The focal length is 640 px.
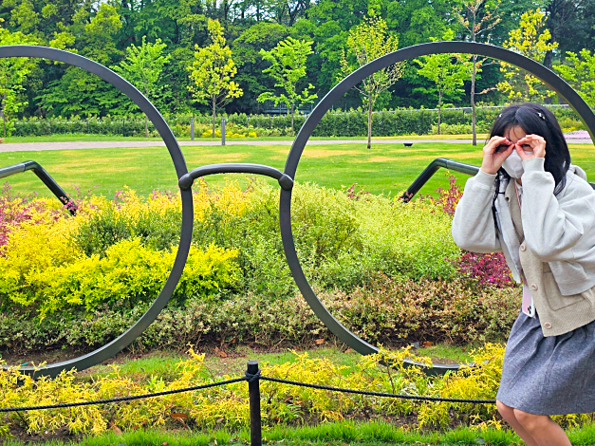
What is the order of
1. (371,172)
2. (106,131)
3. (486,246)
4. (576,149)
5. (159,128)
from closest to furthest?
(486,246)
(159,128)
(371,172)
(576,149)
(106,131)

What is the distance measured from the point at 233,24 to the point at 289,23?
4.38 m

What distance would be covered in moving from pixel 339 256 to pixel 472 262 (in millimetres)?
1074

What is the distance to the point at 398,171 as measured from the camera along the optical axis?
12982mm

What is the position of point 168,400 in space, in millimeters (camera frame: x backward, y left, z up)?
(-3560, 711, -962)

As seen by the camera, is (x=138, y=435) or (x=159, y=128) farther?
(x=159, y=128)

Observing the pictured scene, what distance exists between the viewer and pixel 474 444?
337cm

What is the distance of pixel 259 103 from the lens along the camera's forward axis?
34.3 m

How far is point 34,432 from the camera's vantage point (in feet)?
11.0

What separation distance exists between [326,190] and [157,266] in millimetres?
2450

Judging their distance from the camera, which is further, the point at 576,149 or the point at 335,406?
the point at 576,149

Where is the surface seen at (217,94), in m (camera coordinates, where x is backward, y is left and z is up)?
(-28.04, 3.56, 5.74)

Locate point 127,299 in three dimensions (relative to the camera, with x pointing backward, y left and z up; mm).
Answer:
(-5064, 1351, -600)

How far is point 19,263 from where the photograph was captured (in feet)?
16.0

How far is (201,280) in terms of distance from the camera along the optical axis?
5.20 metres

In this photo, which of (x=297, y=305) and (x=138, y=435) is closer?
(x=138, y=435)

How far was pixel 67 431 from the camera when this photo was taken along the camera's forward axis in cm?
340

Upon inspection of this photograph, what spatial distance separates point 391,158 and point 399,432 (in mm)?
12551

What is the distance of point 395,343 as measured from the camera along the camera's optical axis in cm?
499

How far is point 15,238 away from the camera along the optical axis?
512 centimetres

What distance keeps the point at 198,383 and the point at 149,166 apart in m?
10.9

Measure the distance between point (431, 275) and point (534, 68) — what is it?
6.45 ft

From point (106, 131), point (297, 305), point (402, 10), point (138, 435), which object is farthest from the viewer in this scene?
point (402, 10)
